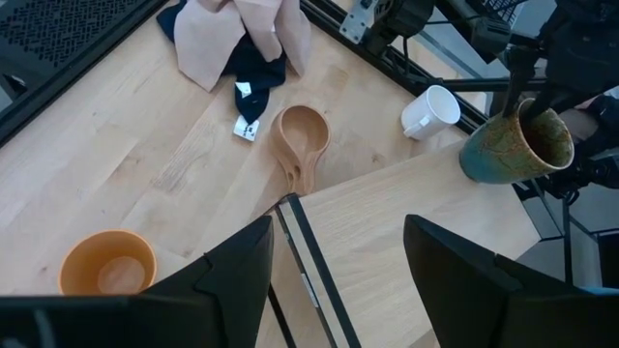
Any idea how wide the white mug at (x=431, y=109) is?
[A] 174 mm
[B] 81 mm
B
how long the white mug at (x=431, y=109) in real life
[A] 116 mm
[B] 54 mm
A
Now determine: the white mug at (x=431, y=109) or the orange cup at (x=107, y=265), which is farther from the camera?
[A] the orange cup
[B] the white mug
B
